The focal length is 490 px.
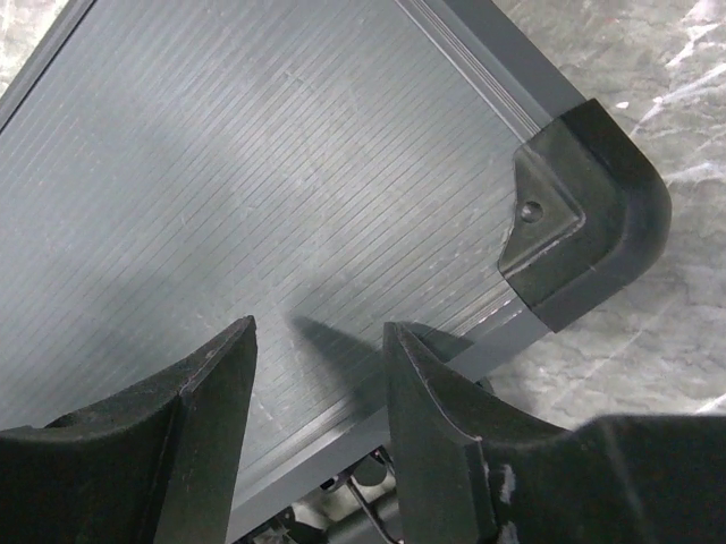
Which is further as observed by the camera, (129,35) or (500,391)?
(500,391)

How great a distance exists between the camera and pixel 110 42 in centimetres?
18.2

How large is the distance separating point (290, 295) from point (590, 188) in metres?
0.095

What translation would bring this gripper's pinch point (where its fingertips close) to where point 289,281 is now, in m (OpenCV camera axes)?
(-0.011, -0.015, 0.016)

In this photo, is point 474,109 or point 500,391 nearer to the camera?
point 474,109

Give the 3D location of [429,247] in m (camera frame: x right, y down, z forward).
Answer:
(0.020, -0.007, 0.149)

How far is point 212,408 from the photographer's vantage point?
0.095m

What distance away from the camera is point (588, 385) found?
232mm

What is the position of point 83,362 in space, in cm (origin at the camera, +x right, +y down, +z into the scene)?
(-11.7, 3.8, 19.9)

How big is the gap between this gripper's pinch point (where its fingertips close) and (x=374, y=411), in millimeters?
33

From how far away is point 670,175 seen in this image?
21.7 centimetres

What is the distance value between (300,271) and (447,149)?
6.1 cm

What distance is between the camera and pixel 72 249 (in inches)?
7.72

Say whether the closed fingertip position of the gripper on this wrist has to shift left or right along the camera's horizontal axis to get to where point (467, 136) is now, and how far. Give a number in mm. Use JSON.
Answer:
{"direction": "right", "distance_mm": 44}

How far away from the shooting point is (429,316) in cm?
14.9

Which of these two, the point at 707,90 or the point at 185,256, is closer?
the point at 185,256

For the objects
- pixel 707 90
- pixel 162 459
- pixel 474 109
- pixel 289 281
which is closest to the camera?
pixel 162 459

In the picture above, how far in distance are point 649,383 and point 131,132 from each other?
24.2 centimetres

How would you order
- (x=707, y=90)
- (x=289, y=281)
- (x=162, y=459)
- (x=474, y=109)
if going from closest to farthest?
1. (x=162, y=459)
2. (x=474, y=109)
3. (x=289, y=281)
4. (x=707, y=90)

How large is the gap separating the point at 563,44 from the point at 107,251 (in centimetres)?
21.7

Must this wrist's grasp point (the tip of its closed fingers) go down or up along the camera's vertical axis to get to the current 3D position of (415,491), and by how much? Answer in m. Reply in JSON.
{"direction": "down", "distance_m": 0.021}

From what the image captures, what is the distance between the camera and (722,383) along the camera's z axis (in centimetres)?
21.6

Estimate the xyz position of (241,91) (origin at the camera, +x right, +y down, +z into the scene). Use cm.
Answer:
(-4.2, -6.2, 16.6)

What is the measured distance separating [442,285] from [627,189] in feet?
0.176

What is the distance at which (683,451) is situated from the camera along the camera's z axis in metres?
0.033

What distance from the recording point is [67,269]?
0.198 metres
